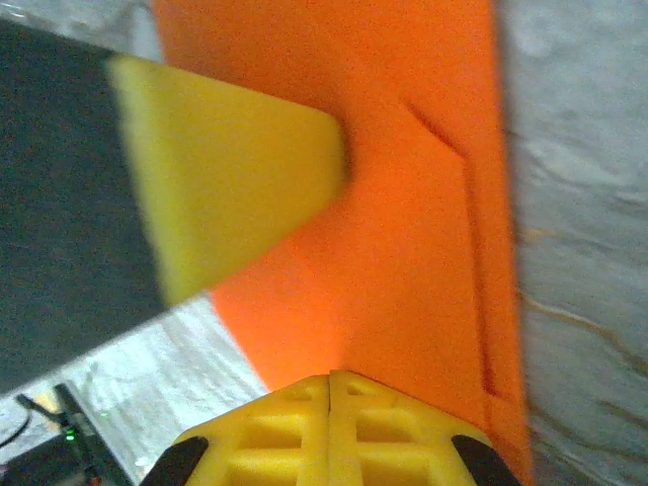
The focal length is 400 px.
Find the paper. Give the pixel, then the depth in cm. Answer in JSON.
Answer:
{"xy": [405, 203], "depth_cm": 7.0}

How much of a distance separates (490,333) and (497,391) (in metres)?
0.01

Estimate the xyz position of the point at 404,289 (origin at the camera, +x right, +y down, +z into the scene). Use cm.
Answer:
(1.5, 0.9, 7.5)

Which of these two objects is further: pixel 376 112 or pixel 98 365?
pixel 98 365

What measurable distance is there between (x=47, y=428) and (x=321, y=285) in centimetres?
46.9

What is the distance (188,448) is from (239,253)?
0.103ft

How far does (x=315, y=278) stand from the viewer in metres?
0.09

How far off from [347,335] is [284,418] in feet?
0.08

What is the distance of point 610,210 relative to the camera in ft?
0.17

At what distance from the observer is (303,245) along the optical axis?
0.09 meters

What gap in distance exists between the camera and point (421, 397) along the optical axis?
0.253 feet

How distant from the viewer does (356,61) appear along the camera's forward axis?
7.0 cm

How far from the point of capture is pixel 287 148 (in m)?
0.07

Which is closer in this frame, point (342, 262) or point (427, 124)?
point (427, 124)

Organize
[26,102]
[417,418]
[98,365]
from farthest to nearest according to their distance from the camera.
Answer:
[98,365] → [417,418] → [26,102]

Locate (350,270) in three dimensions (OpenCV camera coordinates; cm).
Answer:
(0.5, 0.6, 8.4)

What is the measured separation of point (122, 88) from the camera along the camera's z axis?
5.0cm

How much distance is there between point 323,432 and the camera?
65mm
